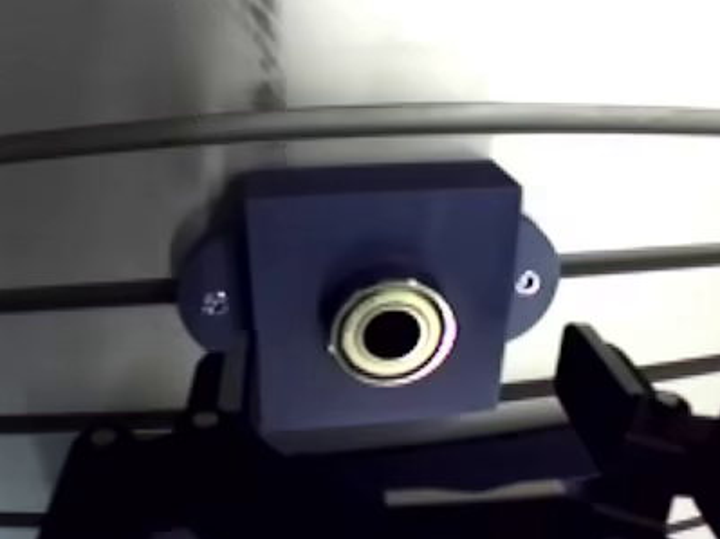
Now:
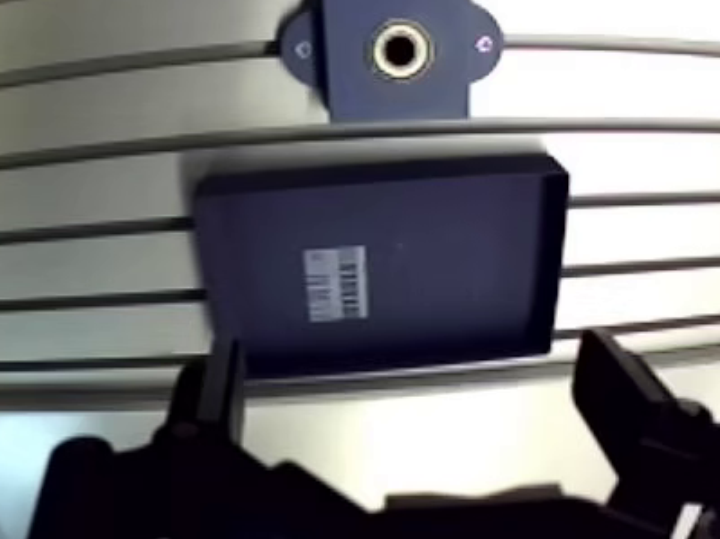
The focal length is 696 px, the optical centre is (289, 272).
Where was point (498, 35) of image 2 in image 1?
[553, 262]
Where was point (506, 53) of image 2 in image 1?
[563, 284]
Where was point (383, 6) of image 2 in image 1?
[361, 235]
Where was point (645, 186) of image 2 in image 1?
hidden
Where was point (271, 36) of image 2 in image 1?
[164, 272]
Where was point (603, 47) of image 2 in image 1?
[696, 260]
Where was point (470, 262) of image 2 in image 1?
out of view
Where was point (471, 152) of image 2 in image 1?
[486, 427]
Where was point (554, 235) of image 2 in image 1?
hidden
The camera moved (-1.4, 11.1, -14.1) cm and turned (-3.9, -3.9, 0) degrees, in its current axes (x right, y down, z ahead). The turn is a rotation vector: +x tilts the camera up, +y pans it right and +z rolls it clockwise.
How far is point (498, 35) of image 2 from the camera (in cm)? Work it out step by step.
Match in image 1: (553, 262)
Lens distortion: too large to triangulate
Depth by eye ~ 34.2 cm
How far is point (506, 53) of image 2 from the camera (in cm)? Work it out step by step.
Match in image 1: (563, 284)
Lens distortion: too large to triangulate
Depth by eye ~ 35.6 cm
